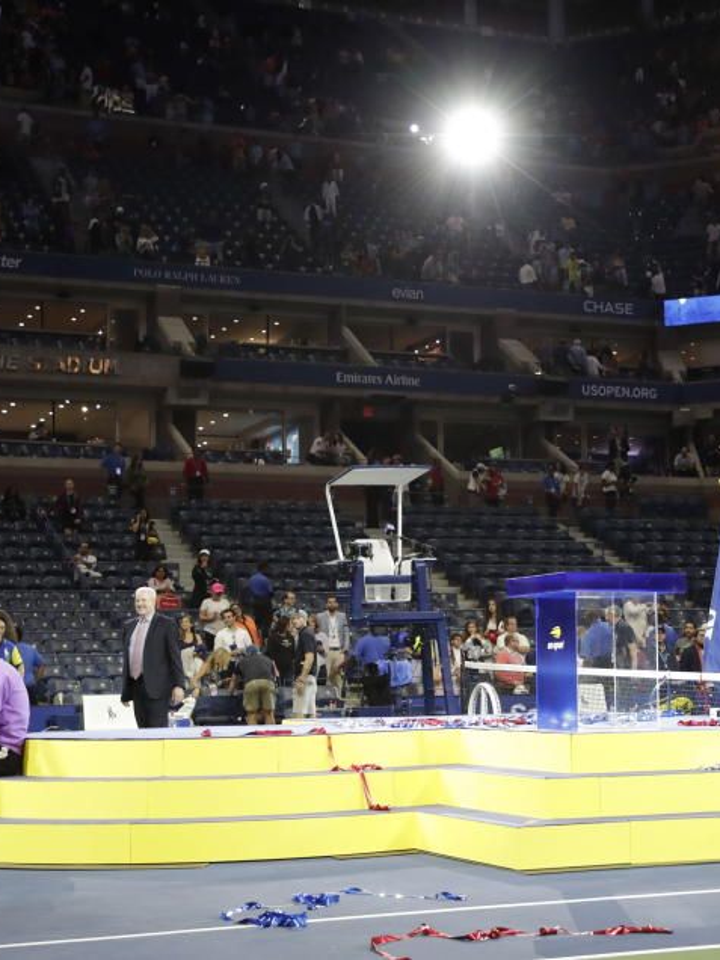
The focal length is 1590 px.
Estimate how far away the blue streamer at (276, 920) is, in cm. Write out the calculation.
Edges: (236, 920), (308, 922)
Physical span ≈ 38.6 cm
Span in the image = sqrt((308 - 236)^2 + (922 - 920)^2) = 72 px
Distance from the camera = focal length * physical span / span in the image = 1590 * 38.6 / 72 = 852.4 cm
